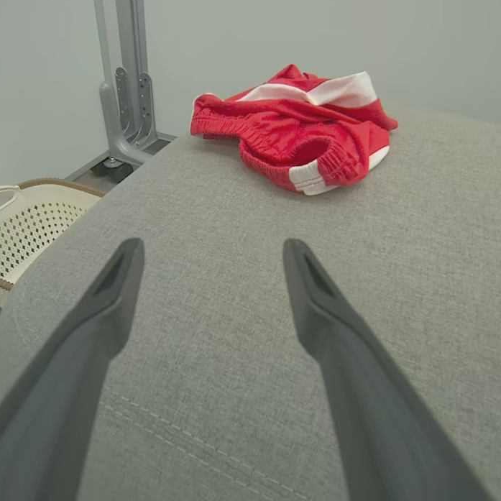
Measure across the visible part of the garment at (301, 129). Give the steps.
Real size ~ 18.3 cm
Edge pixels: (192, 118), (388, 138)
Apparent size = sqrt((388 - 192)**2 + (138 - 118)**2) = 197 px
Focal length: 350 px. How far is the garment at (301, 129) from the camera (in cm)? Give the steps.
Distance = focal length * real size / apparent size = 350 * 18.3 / 197 = 32.5 cm
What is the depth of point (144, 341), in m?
0.198
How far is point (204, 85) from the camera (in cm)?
86.1
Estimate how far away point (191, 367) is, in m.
0.186
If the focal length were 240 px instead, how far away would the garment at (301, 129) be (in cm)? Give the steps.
Distance = focal length * real size / apparent size = 240 * 18.3 / 197 = 22.3 cm
